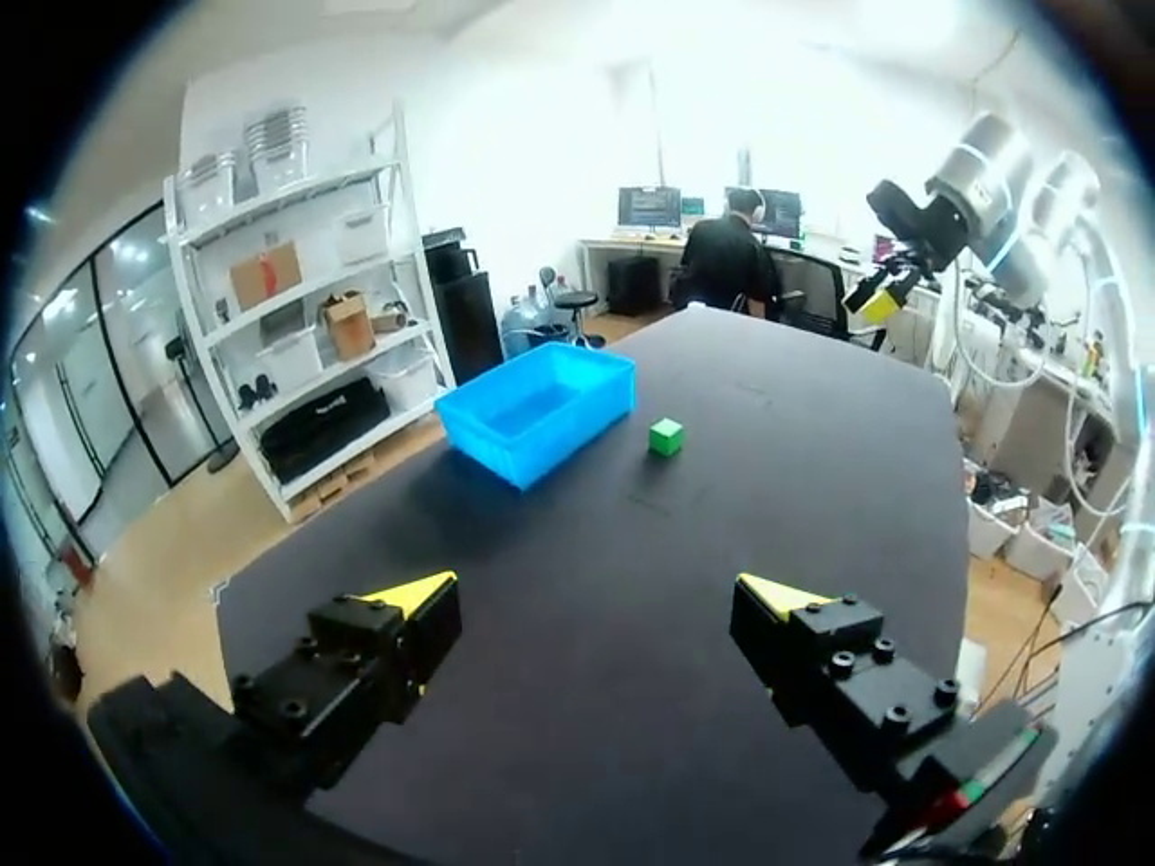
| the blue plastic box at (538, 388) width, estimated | 24 centimeters |
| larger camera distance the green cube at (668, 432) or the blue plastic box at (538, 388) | the blue plastic box |
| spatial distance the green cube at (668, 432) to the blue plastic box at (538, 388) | 24 centimeters |
